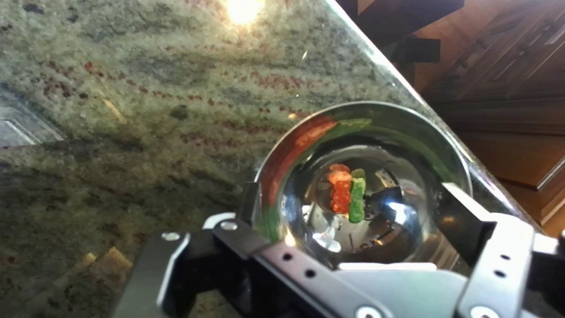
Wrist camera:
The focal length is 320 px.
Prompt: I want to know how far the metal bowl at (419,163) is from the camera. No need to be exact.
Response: approx. 18 cm

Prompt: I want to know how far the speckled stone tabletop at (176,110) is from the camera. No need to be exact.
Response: approx. 22 cm

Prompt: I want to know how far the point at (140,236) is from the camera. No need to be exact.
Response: approx. 23 cm

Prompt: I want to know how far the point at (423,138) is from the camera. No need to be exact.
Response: approx. 17 cm

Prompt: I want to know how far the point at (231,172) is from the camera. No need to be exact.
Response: approx. 23 cm

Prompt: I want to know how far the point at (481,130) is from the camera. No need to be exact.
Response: approx. 62 cm

